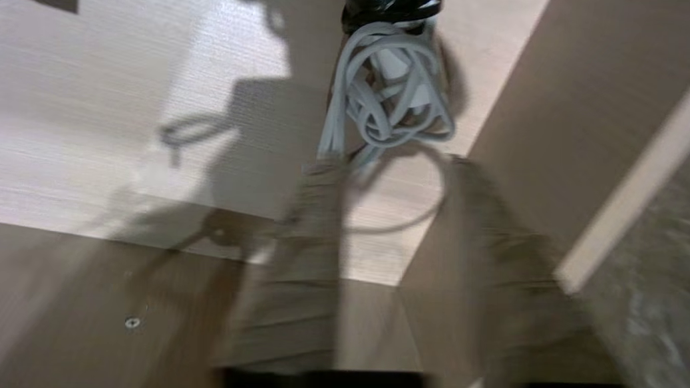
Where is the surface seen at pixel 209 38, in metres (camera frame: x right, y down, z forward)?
(-0.068, -0.078, 0.216)

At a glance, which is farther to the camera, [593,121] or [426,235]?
[426,235]

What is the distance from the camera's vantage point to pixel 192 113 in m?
0.23

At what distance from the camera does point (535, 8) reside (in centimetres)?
20.0

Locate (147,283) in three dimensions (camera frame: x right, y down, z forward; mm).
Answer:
(-121, 55, 265)

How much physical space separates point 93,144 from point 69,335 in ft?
0.34

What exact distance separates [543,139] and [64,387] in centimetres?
25.6

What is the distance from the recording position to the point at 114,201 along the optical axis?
10.48 inches

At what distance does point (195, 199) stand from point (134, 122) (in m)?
0.06

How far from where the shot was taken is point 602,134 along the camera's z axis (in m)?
0.16

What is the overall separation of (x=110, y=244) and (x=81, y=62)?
118 mm

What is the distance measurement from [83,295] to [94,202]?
0.06 m

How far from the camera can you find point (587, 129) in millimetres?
167

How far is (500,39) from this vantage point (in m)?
0.21

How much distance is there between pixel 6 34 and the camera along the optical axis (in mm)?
212

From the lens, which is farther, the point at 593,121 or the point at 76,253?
the point at 76,253

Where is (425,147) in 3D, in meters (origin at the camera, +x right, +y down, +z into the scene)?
(0.046, -0.027, 0.243)

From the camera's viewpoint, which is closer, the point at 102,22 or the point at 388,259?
the point at 102,22

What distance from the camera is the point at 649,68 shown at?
0.479 feet

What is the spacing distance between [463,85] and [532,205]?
0.07 metres

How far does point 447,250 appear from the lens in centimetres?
25.2
